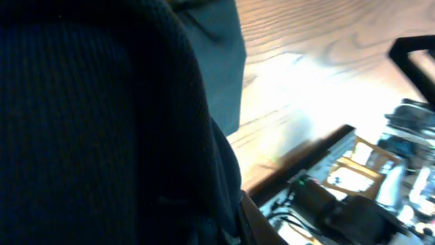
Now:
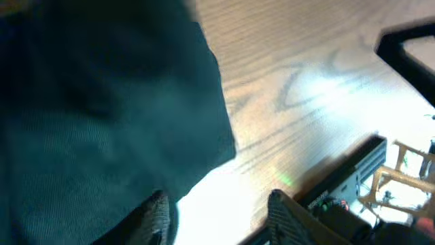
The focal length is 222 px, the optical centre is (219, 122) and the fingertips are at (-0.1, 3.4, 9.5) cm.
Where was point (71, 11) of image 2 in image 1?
out of view
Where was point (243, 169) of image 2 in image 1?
[239, 143]
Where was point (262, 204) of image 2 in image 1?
[249, 176]
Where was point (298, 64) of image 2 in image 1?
[300, 51]
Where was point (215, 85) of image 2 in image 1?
[241, 63]
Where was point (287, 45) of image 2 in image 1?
[296, 32]
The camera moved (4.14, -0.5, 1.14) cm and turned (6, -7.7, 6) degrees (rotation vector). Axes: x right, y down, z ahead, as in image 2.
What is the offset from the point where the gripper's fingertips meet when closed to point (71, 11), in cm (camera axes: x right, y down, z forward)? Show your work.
Same point in image 1: out of view, so can't triangulate
Estimated depth ~ 14.8 cm
Right of the camera ~ -10.1 cm
Down from the camera ~ -7.6 cm
From the fingertips = (right, down, depth) - fingertips = (-10.1, -7.6, 14.8) - (-0.1, 3.4, 9.5) = (-10.0, -11.0, 5.3) cm
Between the fingers? no
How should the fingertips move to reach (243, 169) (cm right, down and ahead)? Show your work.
Same point in image 1: (239, 143)
Lens distortion: small
Corrected for the turn = (239, 143) rotated by (-6, 7.7, -6) degrees = (274, 164)
Parallax in x = 274 - 243 = 31 px
Pixels from centre = 274 - 219 = 55 px
Depth = (focal length * move right - pixels from centre * move ahead) / parallax = (222 * 4.14 - 55 * 1.14) / 31 = (919.08 - 62.7) / 31 = 856.38 / 31 = 27.6 cm
Right of the camera = (x - centre x) * depth / focal length = (243 - 219) * 27.6 / 222 = 3.0 cm
Down from the camera = (y - centre y) * depth / focal length = (169 - 122) * 27.6 / 222 = 5.8 cm
From the fingertips = (right, down, depth) - fingertips = (3.0, 5.8, 27.6) - (-0.1, 3.4, 9.5) = (3.1, 2.4, 18.1) cm
Between the fingers? no
